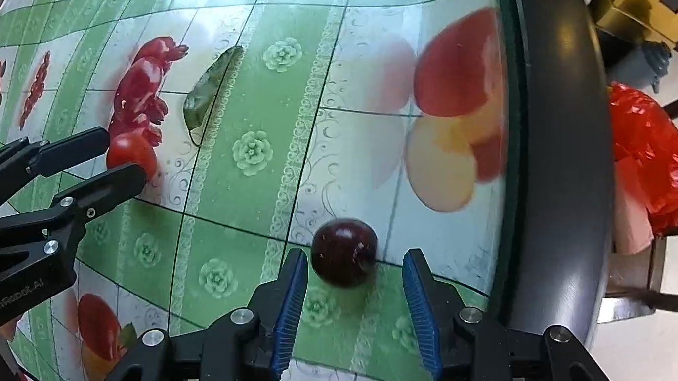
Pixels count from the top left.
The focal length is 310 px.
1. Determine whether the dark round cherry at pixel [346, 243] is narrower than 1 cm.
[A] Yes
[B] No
B
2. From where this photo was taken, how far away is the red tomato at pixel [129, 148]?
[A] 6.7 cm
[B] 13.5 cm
B
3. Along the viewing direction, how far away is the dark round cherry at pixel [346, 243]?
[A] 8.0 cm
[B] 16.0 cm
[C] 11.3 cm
C
